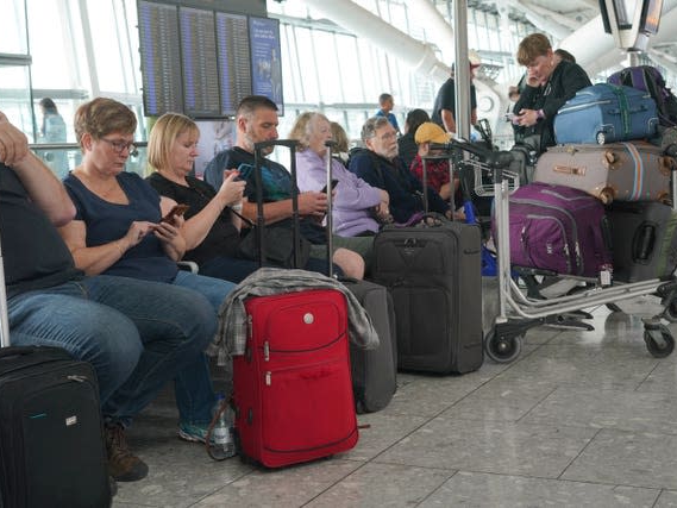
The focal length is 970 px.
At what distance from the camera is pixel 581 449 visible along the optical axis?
2920 millimetres

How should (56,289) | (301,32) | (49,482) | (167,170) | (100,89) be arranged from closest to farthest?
(49,482) → (56,289) → (167,170) → (100,89) → (301,32)

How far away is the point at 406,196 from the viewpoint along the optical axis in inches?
199

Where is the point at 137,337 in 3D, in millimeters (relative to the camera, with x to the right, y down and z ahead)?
(-548, 227, 2637)

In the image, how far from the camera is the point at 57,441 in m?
2.16

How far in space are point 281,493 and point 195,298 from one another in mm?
629

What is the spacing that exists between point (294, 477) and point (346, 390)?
12.0 inches

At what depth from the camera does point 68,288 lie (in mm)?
2647

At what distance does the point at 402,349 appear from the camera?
159 inches

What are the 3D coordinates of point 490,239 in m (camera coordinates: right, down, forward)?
(0.97, -0.09, 6.18)

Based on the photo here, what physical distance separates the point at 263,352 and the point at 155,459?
1.76 ft

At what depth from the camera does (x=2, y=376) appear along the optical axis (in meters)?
2.12

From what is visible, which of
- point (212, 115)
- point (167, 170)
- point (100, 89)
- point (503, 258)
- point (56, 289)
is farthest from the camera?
point (100, 89)

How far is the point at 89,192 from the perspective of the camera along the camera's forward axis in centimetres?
296

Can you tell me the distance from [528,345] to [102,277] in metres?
2.36

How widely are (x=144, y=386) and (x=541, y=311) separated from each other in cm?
204

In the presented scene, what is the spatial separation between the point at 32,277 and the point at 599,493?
5.23 ft

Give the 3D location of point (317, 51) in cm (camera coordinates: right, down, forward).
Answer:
(-44, -419, 2007)

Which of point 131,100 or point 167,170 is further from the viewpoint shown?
point 131,100

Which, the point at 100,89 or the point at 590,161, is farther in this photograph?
the point at 100,89

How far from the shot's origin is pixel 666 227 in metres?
4.54

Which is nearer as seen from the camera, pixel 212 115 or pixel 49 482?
pixel 49 482

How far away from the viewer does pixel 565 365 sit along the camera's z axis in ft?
13.4
